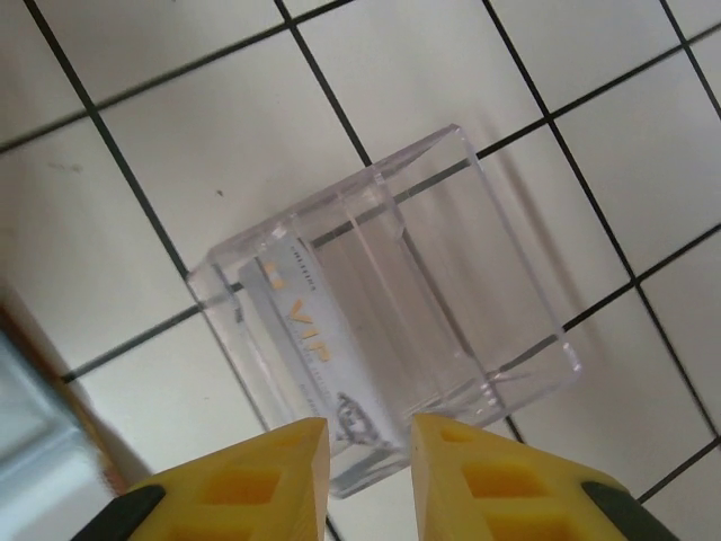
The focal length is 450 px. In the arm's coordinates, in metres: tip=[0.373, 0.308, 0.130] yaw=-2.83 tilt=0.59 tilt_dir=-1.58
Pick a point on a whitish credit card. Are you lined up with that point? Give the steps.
Whitish credit card: at (299, 327)
Going straight down, the gripper lands at: (320, 378)
Gap right in the image ≈ -0.010 m
Gap up in the image ≈ 0.022 m
Image right, in the arm's axes = (cos(yaw), sin(yaw)) = (cos(-2.83), sin(-2.83)) = (-0.952, -0.307)
Image up, in the arm's axes = (-sin(yaw), cos(yaw)) = (0.307, -0.952)
Move = gap right · image right + gap up · image up = -0.010 · (-0.952, -0.307) + 0.022 · (0.307, -0.952) = (0.016, -0.018) m
Target = tip + move = (0.373, 0.308) + (0.016, -0.018) = (0.389, 0.290) m
Length of the move = √(0.016² + (-0.018)²) = 0.024 m
Lined up (within 0.02 m)? 0.024 ≥ 0.02, so no
